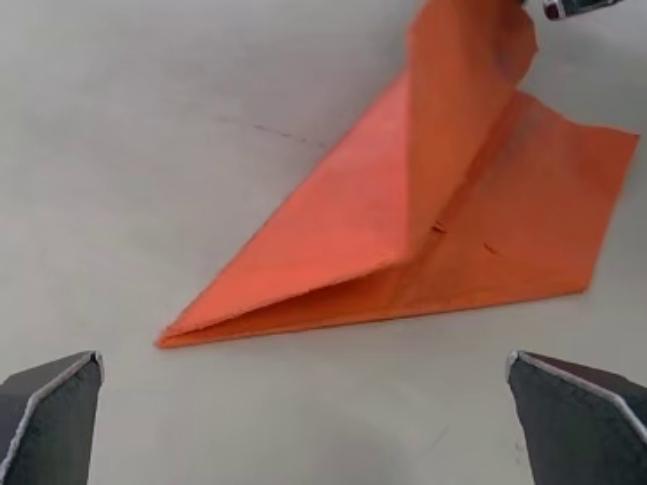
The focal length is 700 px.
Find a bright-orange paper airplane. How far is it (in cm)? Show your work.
Position in the image: (467, 199)
Edge pixels: (336, 147), (527, 300)
Size in pixels = √((527 − 336)² + (300 − 147)²) = 245 px
Physical size ≈ 6.0 cm
Depth = focal length × physical size / size in pixels = 700 × 6.0 / 245 = 17.1 cm
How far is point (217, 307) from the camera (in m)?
0.147
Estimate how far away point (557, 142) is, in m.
0.202
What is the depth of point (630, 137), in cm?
21.2
